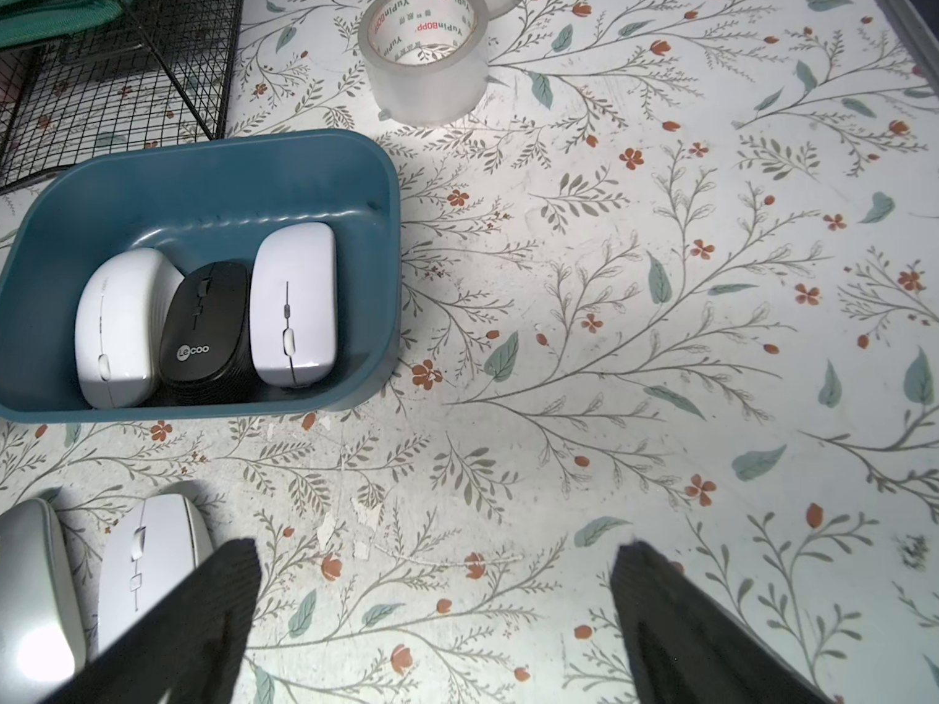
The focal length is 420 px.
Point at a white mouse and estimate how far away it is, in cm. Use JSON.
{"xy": [134, 283], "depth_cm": 27.7}
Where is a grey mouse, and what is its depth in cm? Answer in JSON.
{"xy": [19, 625], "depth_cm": 22.3}
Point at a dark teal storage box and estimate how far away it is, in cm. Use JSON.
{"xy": [196, 203], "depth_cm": 30.5}
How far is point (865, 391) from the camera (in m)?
0.232
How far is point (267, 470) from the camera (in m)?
0.259
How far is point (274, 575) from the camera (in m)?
0.238
